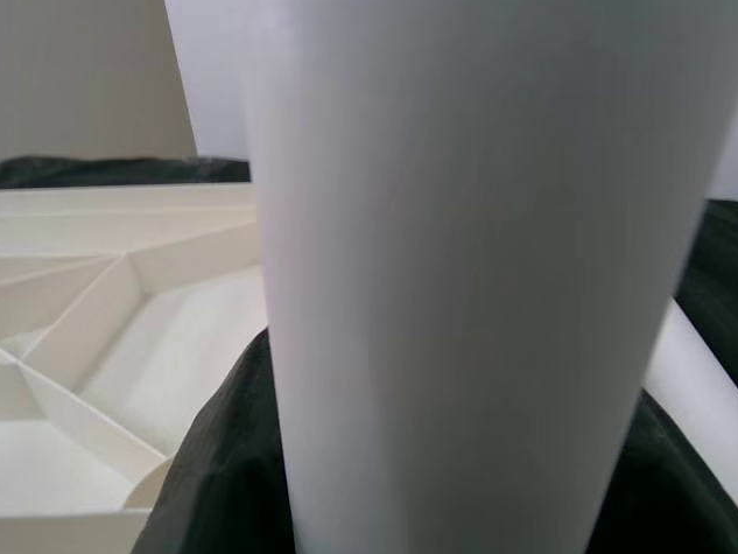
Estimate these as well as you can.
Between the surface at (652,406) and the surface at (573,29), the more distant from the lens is the surface at (652,406).
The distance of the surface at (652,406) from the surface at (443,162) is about 5.1 centimetres.
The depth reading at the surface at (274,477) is 6.0 centimetres.
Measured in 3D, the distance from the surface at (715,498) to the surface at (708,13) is 5.7 centimetres.
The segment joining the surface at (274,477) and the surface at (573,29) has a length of 5.9 centimetres.
